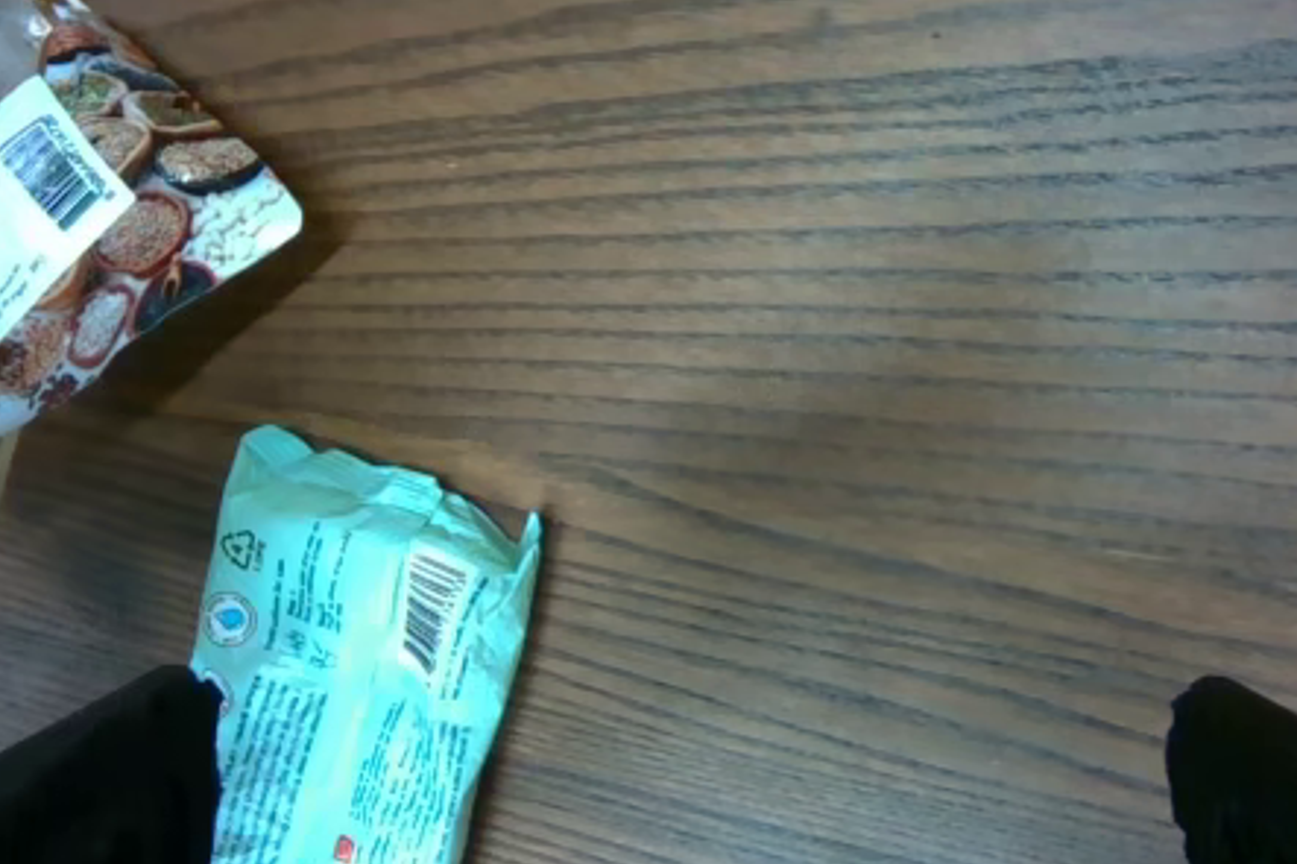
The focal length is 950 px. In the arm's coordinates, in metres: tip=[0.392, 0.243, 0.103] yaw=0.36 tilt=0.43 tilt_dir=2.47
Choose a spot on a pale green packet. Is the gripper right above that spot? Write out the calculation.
Pale green packet: pixel (364, 610)
Where the gripper would land: (839, 507)
Offset right in the picture ~ -0.102 m
Offset up in the picture ~ -0.025 m
Picture right, in the arm's axes = (cos(yaw), sin(yaw)) = (cos(0.36), sin(0.36)) = (0.936, 0.352)
Picture up, in the arm's axes = (-sin(yaw), cos(yaw)) = (-0.352, 0.936)
Move = offset right * picture right + offset up * picture up = -0.102 * (0.936, 0.352) + (-0.025) * (-0.352, 0.936) = (-0.087, -0.059) m
Target = tip + move = (0.392, 0.243) + (-0.087, -0.059) = (0.305, 0.184) m
Distance to move = sqrt((-0.087)**2 + (-0.059)**2) = 0.105 m
Lined up (within 0.02 m)? 0.105 >= 0.02, so no
